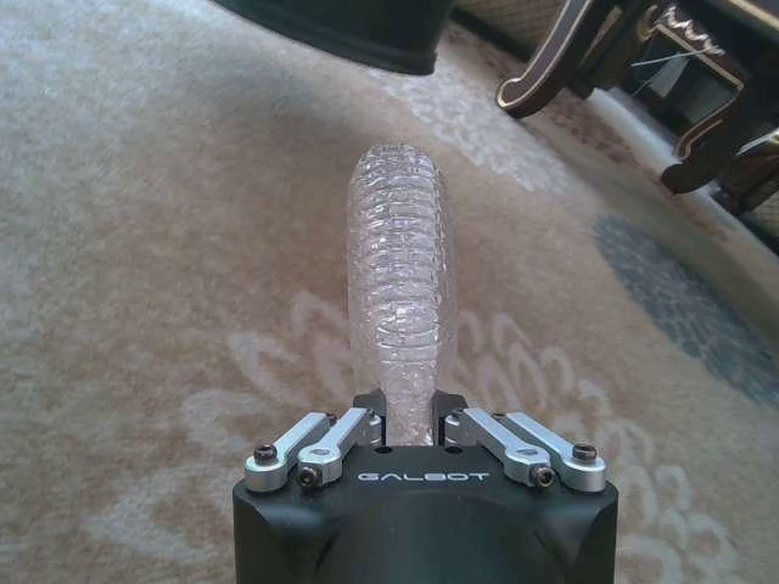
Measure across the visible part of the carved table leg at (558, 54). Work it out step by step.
Physical span: about 7.7 cm
Opposite edges: (543, 43), (576, 68)
Span in pixels = sqrt((576 - 543)^2 + (68 - 43)^2) = 41 px
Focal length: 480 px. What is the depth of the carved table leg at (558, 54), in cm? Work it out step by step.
Distance from the camera = focal length * physical span / span in pixels = 480 * 7.7 / 41 = 90.1 cm
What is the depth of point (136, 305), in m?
0.243
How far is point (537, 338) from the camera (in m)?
0.426
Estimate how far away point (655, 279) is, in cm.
72.2
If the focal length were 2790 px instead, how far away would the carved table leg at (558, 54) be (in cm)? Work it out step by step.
Distance from the camera = focal length * physical span / span in pixels = 2790 * 7.7 / 41 = 524.0 cm
